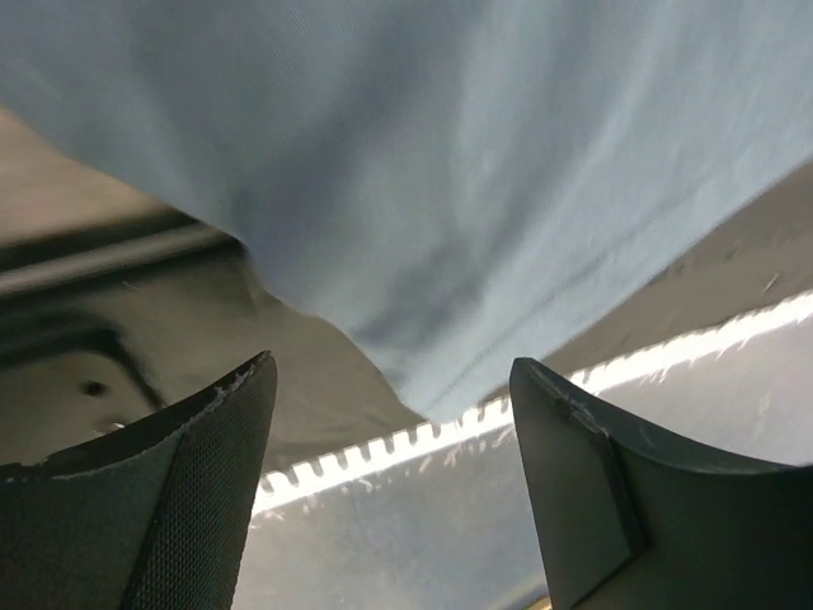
The approach-axis offset between the TCP and the cloth at (452, 178) is 0.04 m.
Horizontally, the cloth at (452, 178) is offset from the gripper to the right.
